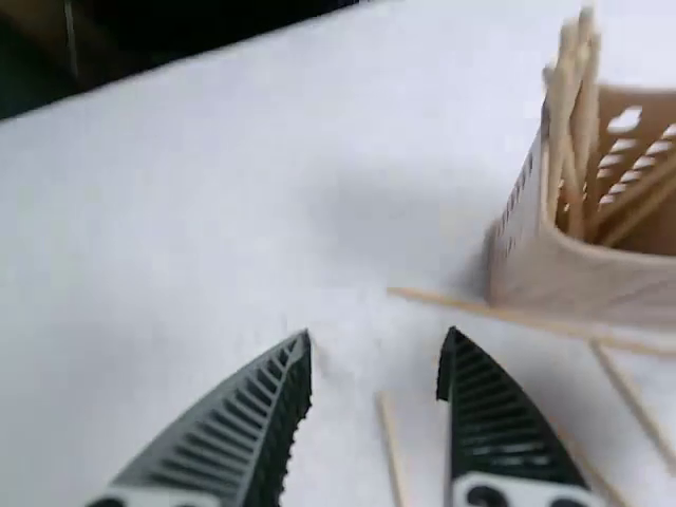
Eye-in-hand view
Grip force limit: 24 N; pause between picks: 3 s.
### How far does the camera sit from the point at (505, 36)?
38.4 cm

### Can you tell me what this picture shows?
Your two dark gripper fingers are above a white surface, with thin wooden sticks lying about and more standing in a pale perforated basket on the right.

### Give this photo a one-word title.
Sticks

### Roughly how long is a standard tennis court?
About 24 metres

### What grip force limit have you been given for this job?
The grip force limit is 24 N.

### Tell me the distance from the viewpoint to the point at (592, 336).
30.4 cm

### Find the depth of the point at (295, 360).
11.6 cm

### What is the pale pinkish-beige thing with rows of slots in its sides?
It is a basket holding some thin sticks.

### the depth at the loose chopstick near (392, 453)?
30.1 cm

